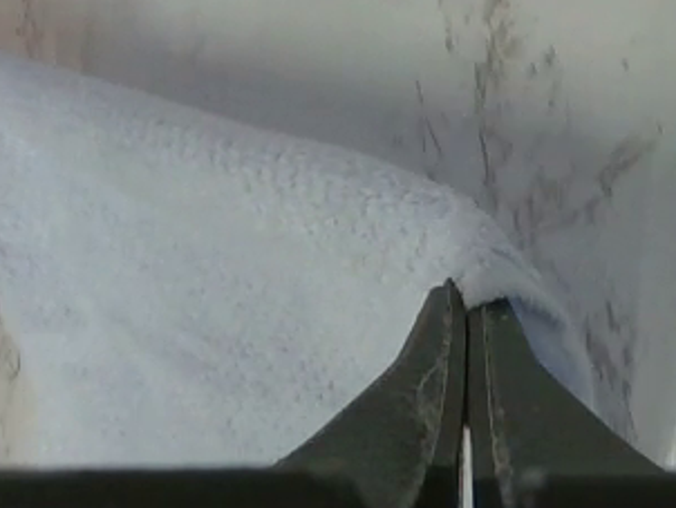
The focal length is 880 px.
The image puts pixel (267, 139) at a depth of 23.5 cm.
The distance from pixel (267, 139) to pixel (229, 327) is 6.2 cm.
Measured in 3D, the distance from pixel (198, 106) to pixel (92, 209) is 4.7 cm.
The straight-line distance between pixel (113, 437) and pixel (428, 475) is 26.0 cm.
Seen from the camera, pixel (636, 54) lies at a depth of 16.9 cm.
